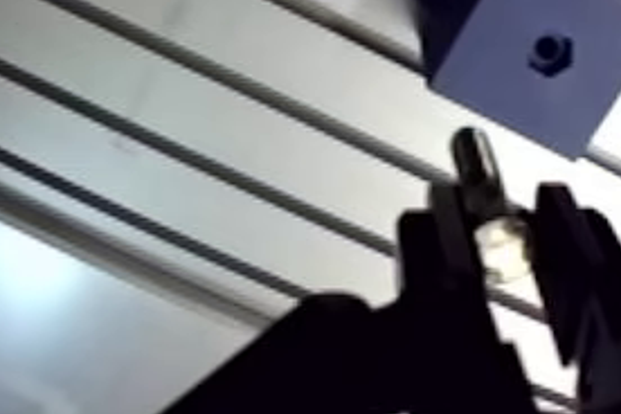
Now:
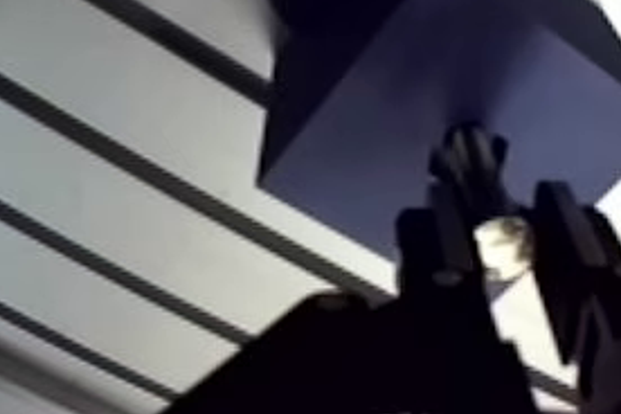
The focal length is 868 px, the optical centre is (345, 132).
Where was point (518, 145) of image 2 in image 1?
[580, 45]
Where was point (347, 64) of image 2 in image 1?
[475, 7]
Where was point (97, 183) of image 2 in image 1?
[302, 143]
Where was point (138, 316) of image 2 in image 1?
[332, 248]
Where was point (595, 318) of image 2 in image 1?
on the gripper
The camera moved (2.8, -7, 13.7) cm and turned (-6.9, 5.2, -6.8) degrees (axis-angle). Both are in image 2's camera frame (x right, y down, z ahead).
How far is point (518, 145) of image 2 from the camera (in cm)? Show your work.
Match in image 1: (580, 45)
Lens distortion: too large to triangulate
Depth by eye ≈ 20.5 cm
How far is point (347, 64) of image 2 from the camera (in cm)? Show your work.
Match in image 1: (475, 7)
Lens distortion: small
Without the rotation = (475, 7) rotated by (6.9, -5.2, 6.8) degrees = (418, -88)
Disparity in y = -88 - 64 = -152 px
Pixels from centre = -88 - 132 = -220 px
Depth = (focal length × move down - pixels from centre × move ahead) / disparity = (868 × (-7) - (-220) × 13.7) / (-152) = (-6076 - (-3014)) / (-152) = -3062 / (-152) = 20.1 cm
